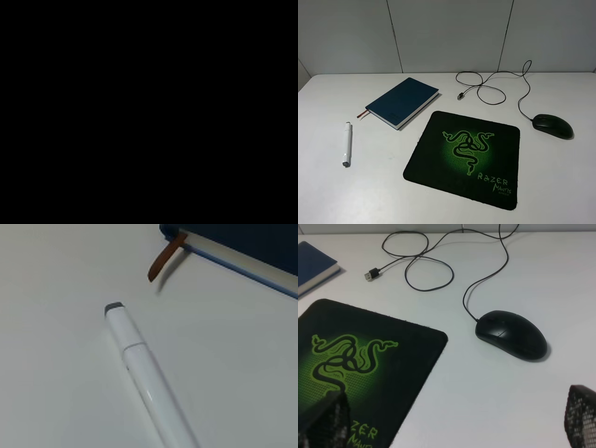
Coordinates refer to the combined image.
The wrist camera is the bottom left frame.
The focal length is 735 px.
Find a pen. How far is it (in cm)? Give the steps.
Location: (163, 414)
Edges: (154, 423), (180, 410)
Size in the image = √((180 - 154)² + (423 - 410)²) = 29 px
Actual size ≈ 1.7 cm
Depth = focal length × actual size / size in the image = 735 × 1.7 / 29 = 43.1 cm
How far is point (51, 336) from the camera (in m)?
0.45
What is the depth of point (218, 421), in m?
0.41
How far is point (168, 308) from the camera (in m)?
0.46
